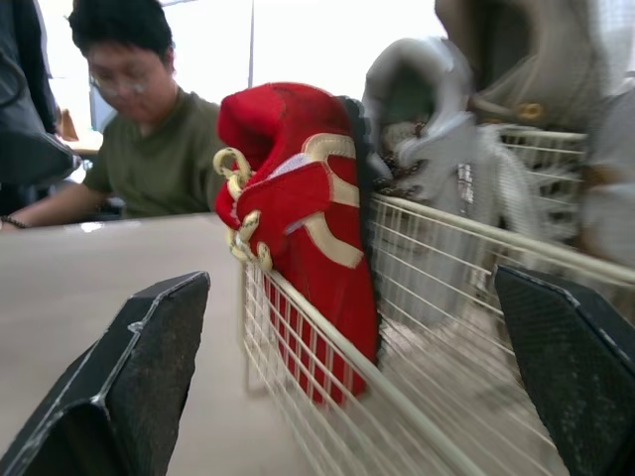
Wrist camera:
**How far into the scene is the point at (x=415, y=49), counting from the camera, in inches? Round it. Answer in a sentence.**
The point at (x=415, y=49) is at a depth of 7 inches.

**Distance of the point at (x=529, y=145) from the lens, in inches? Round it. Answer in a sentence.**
In camera coordinates, the point at (x=529, y=145) has a depth of 8 inches.

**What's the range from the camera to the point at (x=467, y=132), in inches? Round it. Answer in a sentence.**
The point at (x=467, y=132) appears at a camera distance of 7 inches.

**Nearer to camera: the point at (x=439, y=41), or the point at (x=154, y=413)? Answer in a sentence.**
Comparing how far the point at (x=439, y=41) and the point at (x=154, y=413) are from the camera, the nearer is the point at (x=154, y=413).

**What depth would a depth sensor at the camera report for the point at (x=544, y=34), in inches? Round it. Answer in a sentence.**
The estimated depth of the point at (x=544, y=34) from the camera is 7 inches.

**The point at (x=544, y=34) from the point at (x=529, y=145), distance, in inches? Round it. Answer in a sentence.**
In the real scene, the point at (x=544, y=34) and the point at (x=529, y=145) are separated by 2 inches, point to point.

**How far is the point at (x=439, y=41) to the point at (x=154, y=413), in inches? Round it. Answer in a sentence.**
A straight line from the point at (x=439, y=41) to the point at (x=154, y=413) would be 8 inches long.

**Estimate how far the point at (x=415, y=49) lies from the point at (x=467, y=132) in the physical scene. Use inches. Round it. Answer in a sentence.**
Going straight from the point at (x=467, y=132) to the point at (x=415, y=49) covers 2 inches.

